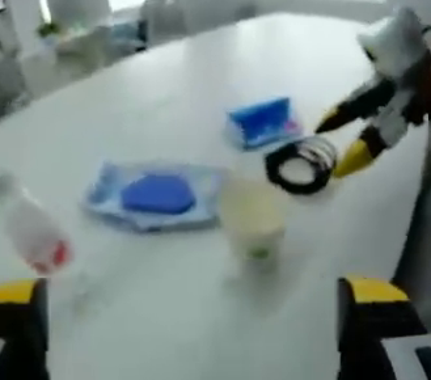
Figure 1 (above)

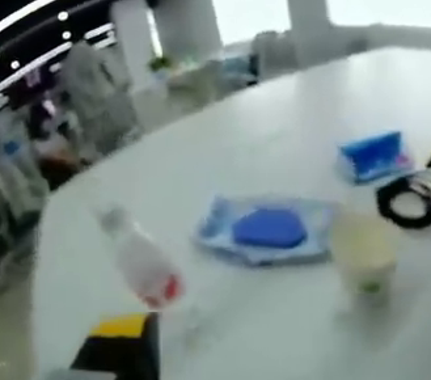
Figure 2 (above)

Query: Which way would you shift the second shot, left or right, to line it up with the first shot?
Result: left
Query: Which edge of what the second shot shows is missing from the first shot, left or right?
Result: left
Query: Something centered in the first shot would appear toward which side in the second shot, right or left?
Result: right
